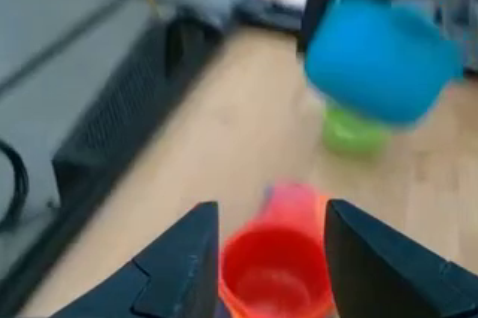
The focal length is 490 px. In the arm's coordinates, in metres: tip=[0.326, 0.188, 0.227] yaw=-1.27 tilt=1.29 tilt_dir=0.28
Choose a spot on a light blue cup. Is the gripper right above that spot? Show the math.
Light blue cup: pixel (381, 64)
Going straight down, the gripper lands: below the image
Error right in the image ≈ 0.059 m
Error up in the image ≈ 0.118 m
Image right, in the arm's axes = (cos(yaw), sin(yaw)) = (cos(-1.27), sin(-1.27)) = (0.296, -0.955)
Image up, in the arm's axes = (-sin(yaw), cos(yaw)) = (0.955, 0.296)
Move = error right * image right + error up * image up = 0.059 * (0.296, -0.955) + 0.118 * (0.955, 0.296) = (0.130, -0.021) m
Target = tip + move = (0.326, 0.188) + (0.130, -0.021) = (0.456, 0.167) m
Length of the move = sqrt(0.130^2 + (-0.021)^2) = 0.132 m
Lined up (within 0.02 m)? 0.132 >= 0.02, so no
